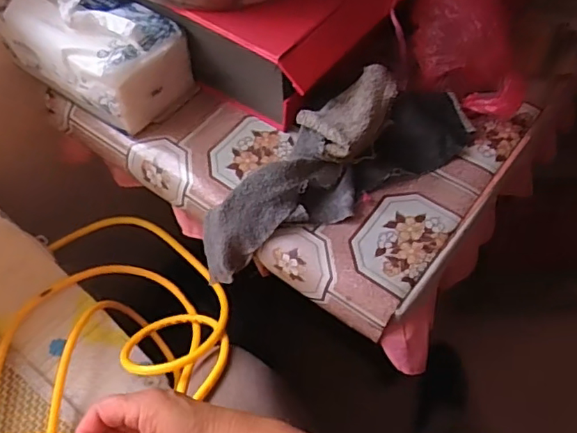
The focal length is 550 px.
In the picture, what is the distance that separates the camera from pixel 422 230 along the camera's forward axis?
1.461 feet

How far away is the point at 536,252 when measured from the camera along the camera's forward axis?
126.6cm

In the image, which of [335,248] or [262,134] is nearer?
[335,248]

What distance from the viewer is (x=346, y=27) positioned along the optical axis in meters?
0.469

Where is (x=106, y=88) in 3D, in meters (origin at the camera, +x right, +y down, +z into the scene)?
(-0.156, -0.110, 0.471)

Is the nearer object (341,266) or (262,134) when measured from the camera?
(341,266)

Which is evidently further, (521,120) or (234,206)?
(521,120)

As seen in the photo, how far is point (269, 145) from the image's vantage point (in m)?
0.500

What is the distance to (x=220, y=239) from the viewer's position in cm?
46.0

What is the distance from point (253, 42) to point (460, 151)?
20.3 cm

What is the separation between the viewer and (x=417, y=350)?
43.0 centimetres

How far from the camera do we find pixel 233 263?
1.538 feet

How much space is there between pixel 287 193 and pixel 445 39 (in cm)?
19.0

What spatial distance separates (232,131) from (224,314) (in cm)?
17.7

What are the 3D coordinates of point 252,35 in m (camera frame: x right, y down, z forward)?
(-0.030, -0.150, 0.458)

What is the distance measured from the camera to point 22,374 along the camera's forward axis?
538mm

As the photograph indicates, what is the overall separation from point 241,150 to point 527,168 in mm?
275

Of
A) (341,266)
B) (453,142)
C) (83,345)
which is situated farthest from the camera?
(83,345)

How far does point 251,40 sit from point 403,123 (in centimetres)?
14.5

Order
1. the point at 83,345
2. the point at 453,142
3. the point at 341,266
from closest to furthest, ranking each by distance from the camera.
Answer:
the point at 341,266 < the point at 453,142 < the point at 83,345

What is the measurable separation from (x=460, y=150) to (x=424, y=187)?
0.052 m

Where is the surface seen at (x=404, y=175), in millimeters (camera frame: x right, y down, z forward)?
(98, -35, 465)

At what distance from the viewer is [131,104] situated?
0.483 metres
